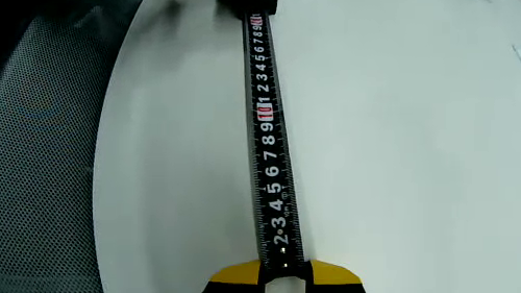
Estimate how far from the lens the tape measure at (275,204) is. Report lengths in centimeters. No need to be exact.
11
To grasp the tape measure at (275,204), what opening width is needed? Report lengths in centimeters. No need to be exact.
2
